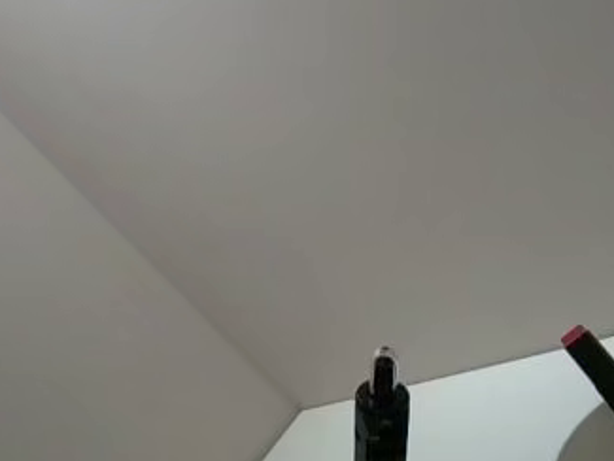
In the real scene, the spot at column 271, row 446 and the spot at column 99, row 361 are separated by 11in, point to point.
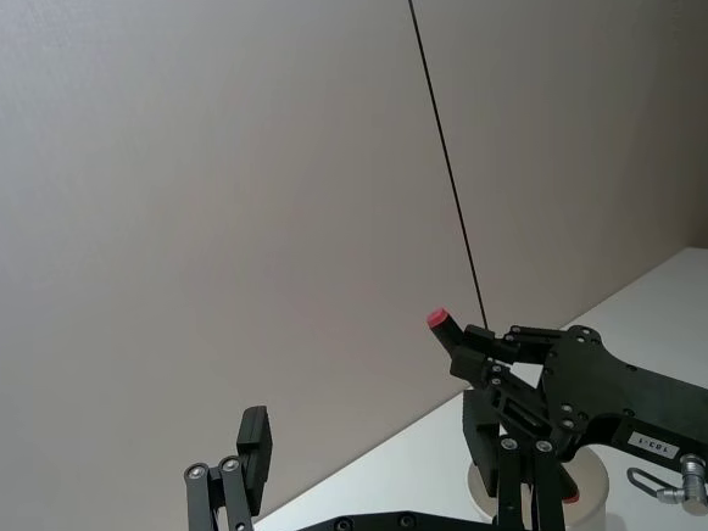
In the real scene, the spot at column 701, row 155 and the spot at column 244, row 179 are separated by 29in, point to point.
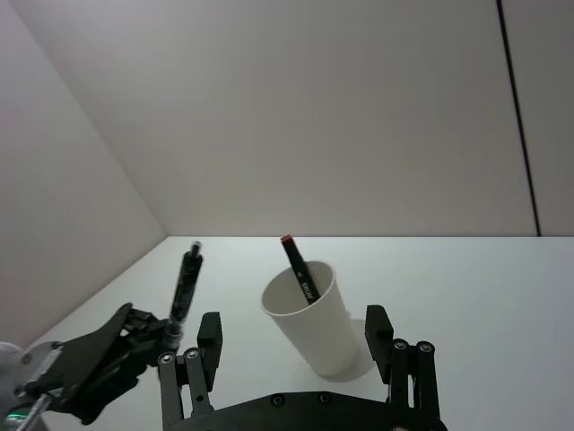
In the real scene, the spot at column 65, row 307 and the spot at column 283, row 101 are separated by 30in, point to point.
